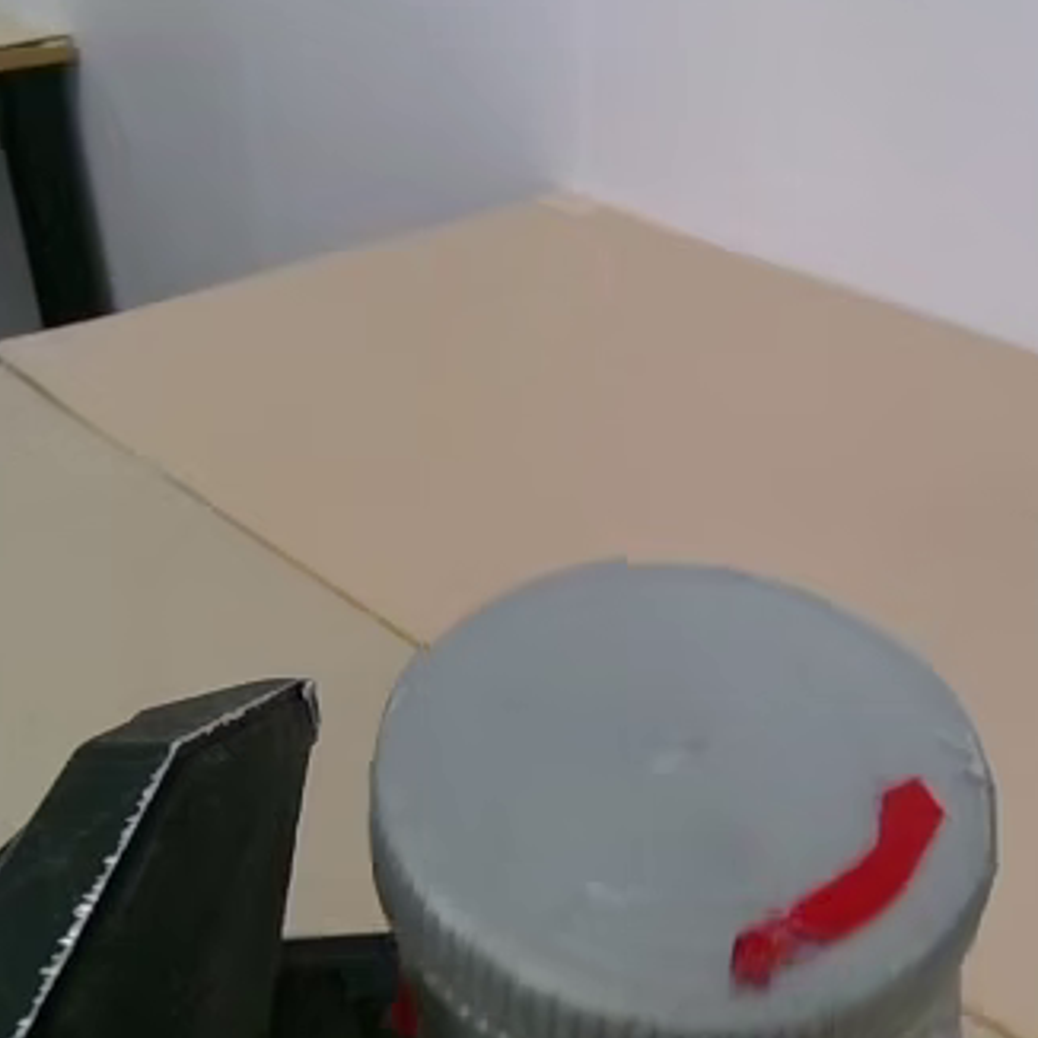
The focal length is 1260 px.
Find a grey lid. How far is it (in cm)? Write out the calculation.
Position in the image: (676, 797)
Opposite edges: (374, 831), (991, 831)
Size in the image = 991 − 374 = 617 px
Real size ≈ 4.0 cm
Distance = focal length × real size / size in the image = 1260 × 4.0 / 617 = 8.2 cm
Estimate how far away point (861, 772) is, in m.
0.083
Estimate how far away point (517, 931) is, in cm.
7.1
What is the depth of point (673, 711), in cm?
8.5
